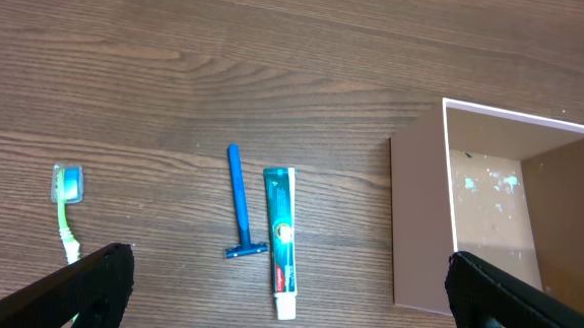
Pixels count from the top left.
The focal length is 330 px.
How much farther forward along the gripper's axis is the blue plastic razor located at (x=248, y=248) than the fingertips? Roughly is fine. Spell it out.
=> Seven inches
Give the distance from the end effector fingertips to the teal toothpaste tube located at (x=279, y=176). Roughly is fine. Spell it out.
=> Ten inches
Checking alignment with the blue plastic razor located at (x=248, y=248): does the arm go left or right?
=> Left
